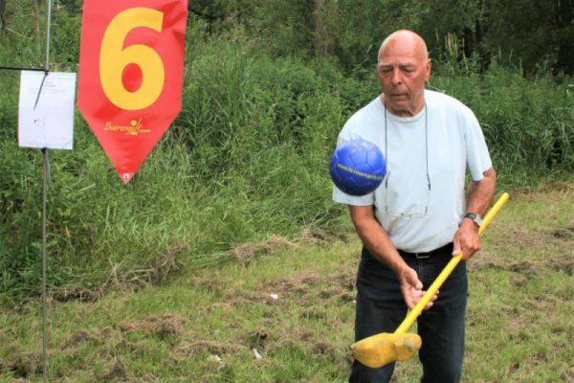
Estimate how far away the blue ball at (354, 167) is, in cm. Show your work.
Opposite edges: (357, 138), (357, 196)
True size: about 21.3 cm
Size in pixels = 196 - 138 = 58 px
Focal length: about 790 px
Distance from the camera = focal length * true size / size in pixels = 790 * 21.3 / 58 = 290.1 cm
